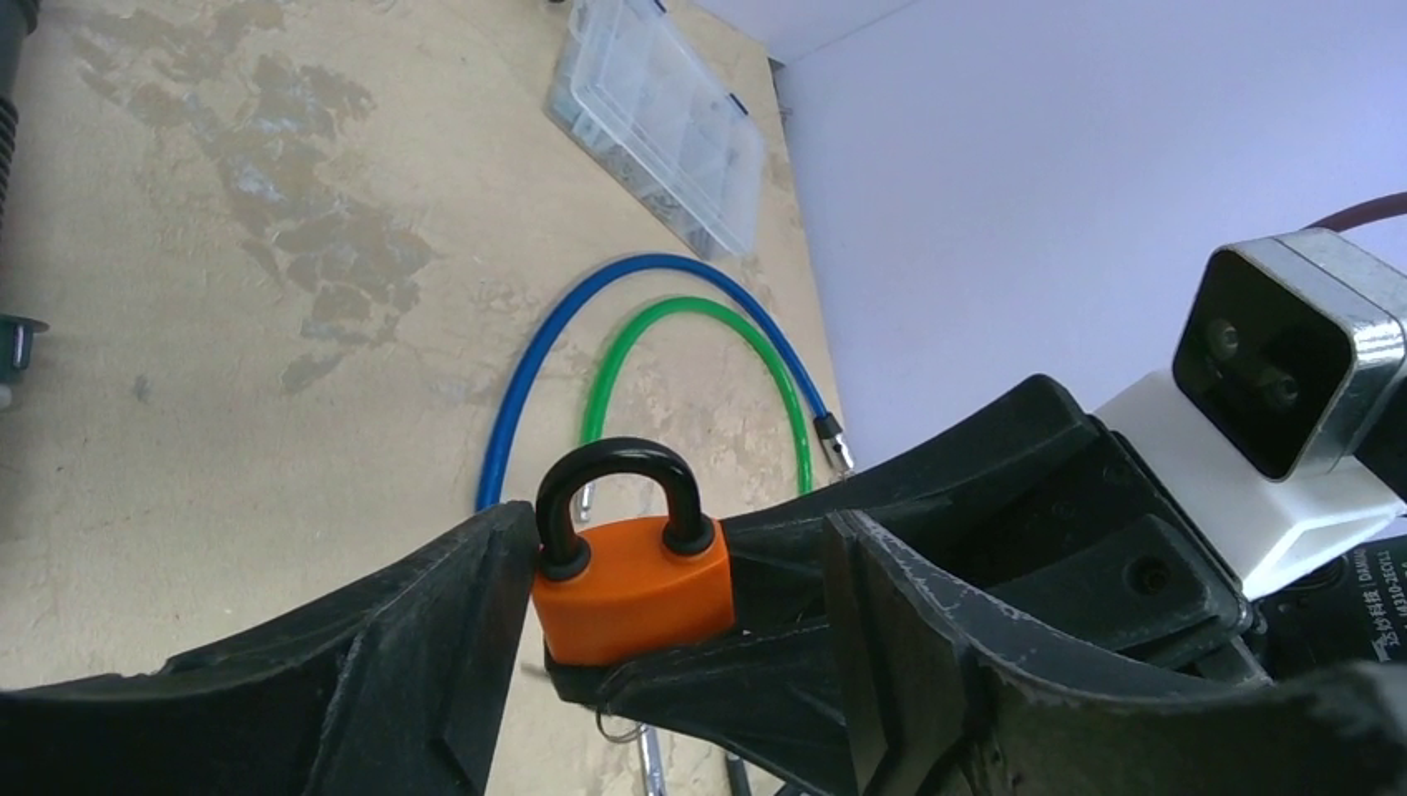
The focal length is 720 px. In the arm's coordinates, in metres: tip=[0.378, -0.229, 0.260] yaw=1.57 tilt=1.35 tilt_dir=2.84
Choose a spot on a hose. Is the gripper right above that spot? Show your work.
Hose: pixel (676, 305)
Going straight down, the gripper lands at: (677, 519)
Error right in the image: about 0.272 m
Error up in the image: about 0.241 m
Image right, in the arm's axes = (cos(yaw), sin(yaw)) = (cos(1.57), sin(1.57)) = (0.001, 1.000)
Image up, in the arm's axes = (-sin(yaw), cos(yaw)) = (-1.000, 0.001)
Move = error right * image right + error up * image up = 0.272 * (0.001, 1.000) + 0.241 * (-1.000, 0.001) = (-0.241, 0.272) m
Target = tip + move = (0.378, -0.229) + (-0.241, 0.272) = (0.137, 0.043) m
Distance to move = sqrt((-0.241)^2 + 0.272^2) = 0.363 m
Lined up (within 0.02 m)? 0.363 >= 0.02, so no
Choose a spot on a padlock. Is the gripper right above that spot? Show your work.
Padlock: pixel (632, 589)
Going straight down, the gripper lands at: (677, 519)
Error right in the image: about -0.001 m
Error up in the image: about -0.013 m
Image right, in the arm's axes = (cos(yaw), sin(yaw)) = (cos(1.57), sin(1.57)) = (0.001, 1.000)
Image up, in the arm's axes = (-sin(yaw), cos(yaw)) = (-1.000, 0.001)
Move = error right * image right + error up * image up = -0.001 * (0.001, 1.000) + (-0.013) * (-1.000, 0.001) = (0.013, -0.001) m
Target = tip + move = (0.378, -0.229) + (0.013, -0.001) = (0.391, -0.230) m
Distance to move = sqrt(0.013^2 + (-0.001)^2) = 0.013 m
Lined up (within 0.02 m)? 0.013 < 0.02, so yes
